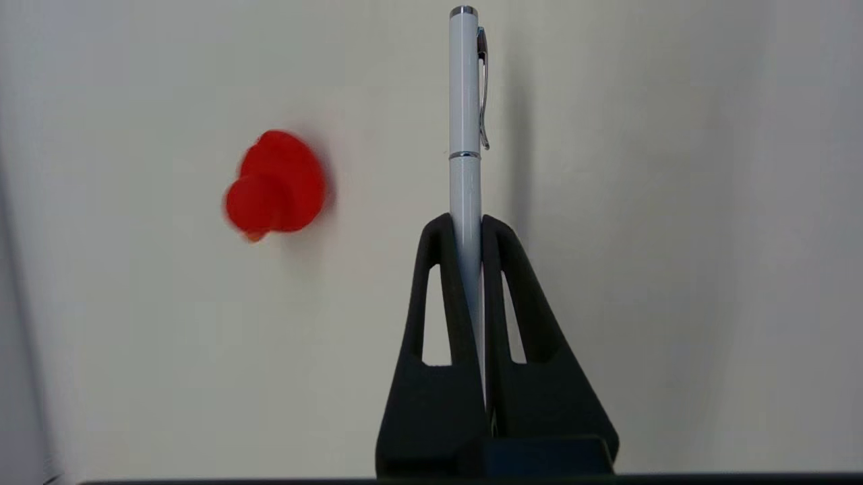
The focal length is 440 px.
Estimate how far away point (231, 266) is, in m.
0.255
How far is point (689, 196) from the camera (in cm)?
17.8
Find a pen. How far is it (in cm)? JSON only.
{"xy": [468, 49], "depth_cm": 11.7}
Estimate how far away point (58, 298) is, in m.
0.305
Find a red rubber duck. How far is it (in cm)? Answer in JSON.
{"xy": [274, 197], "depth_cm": 19.8}
